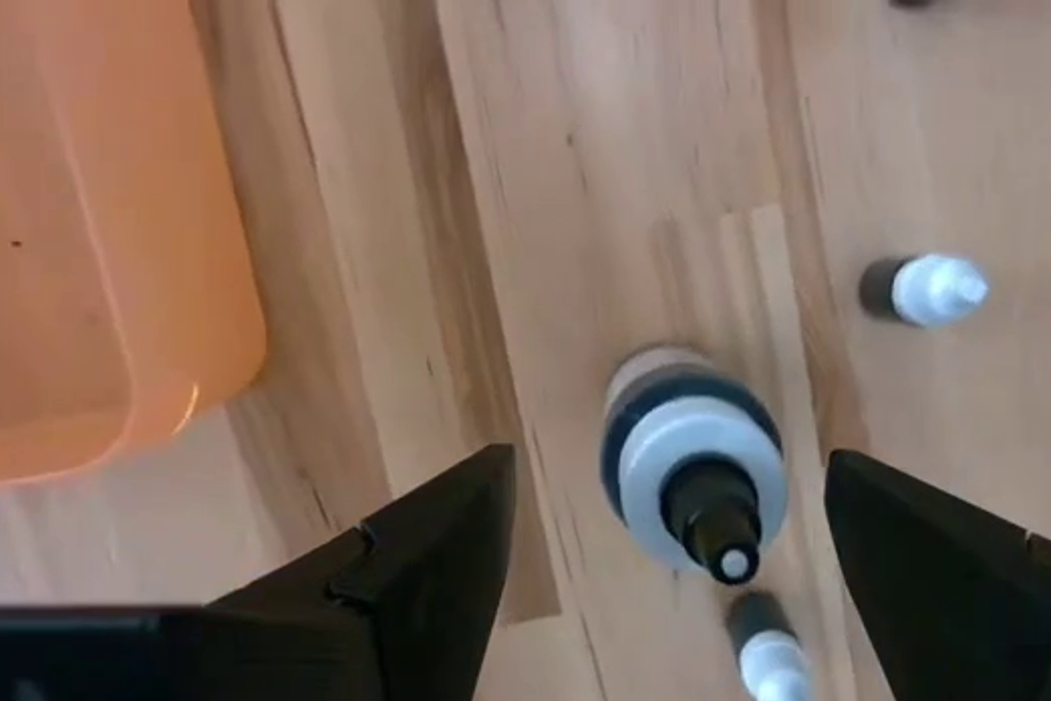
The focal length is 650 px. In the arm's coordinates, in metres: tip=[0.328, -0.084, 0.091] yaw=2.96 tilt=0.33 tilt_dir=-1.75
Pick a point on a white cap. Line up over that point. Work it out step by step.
White cap: at (939, 283)
Spot straight below the gripper: (685, 482)
Offset right in the picture ≈ 0.066 m
Offset up in the picture ≈ 0.039 m
Picture right, in the arm's axes = (cos(yaw), sin(yaw)) = (cos(2.96), sin(2.96)) = (-0.984, 0.181)
Picture up, in the arm's axes = (-sin(yaw), cos(yaw)) = (-0.181, -0.984)
Move = offset right × picture right + offset up × picture up = 0.066 × (-0.984, 0.181) + 0.039 × (-0.181, -0.984) = (-0.072, -0.026) m
Target = tip + move = (0.328, -0.084) + (-0.072, -0.026) = (0.256, -0.110) m
Distance to move = √((-0.072)² + (-0.026)²) = 0.077 m
Lined up before the move (within 0.02 m)? 0.077 ≥ 0.02, so no
